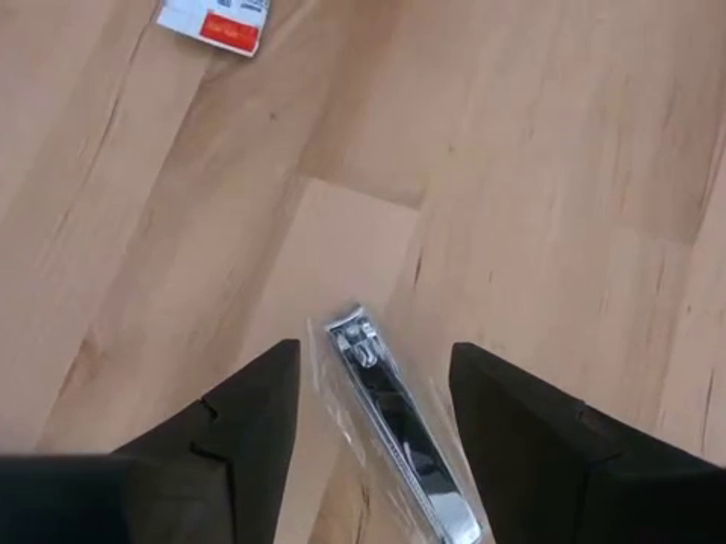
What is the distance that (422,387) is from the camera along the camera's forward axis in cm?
15.2

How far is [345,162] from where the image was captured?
0.550 ft

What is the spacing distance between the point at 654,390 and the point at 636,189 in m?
0.066

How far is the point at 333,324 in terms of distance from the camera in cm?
15.2

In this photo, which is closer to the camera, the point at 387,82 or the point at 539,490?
the point at 539,490

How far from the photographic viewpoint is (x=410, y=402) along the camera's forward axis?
14.7 cm

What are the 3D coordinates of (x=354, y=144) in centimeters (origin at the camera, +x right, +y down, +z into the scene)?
(-0.3, -4.4, 16.9)

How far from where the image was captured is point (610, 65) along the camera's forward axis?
0.589ft

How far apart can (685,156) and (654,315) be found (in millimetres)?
58

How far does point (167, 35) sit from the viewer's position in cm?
17.6

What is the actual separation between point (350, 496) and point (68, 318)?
0.105 meters

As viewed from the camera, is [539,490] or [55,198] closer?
[539,490]

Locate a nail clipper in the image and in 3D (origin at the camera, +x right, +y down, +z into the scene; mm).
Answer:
(389, 408), at (8, 41, 146)

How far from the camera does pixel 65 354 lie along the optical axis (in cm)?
15.0

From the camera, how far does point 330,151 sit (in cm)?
16.8

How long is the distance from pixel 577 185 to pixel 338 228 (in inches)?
3.24

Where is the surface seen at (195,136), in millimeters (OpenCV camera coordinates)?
(-58, -47, 168)

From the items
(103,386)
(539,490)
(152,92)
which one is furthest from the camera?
(152,92)
